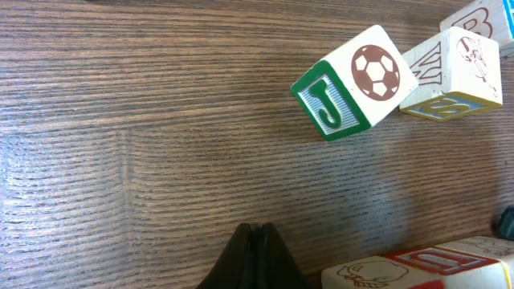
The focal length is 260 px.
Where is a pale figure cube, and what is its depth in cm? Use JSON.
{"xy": [454, 68], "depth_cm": 10.7}
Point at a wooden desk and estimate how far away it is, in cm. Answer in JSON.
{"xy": [161, 120], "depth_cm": 9.7}
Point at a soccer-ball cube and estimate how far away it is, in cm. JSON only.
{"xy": [352, 80], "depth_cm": 8.8}
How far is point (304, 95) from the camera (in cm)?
11.0
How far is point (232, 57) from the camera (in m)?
0.110
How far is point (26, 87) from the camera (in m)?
0.086
